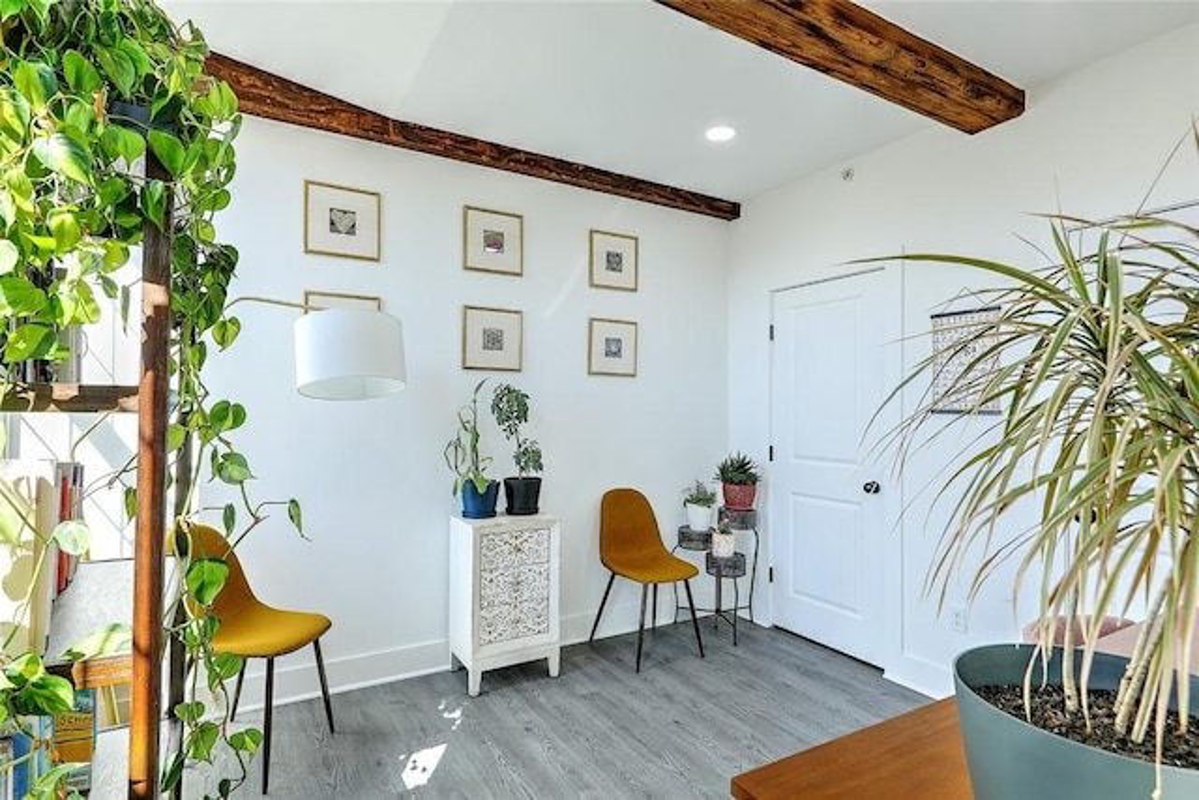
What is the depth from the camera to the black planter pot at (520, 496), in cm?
313.7
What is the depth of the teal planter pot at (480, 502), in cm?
304.9
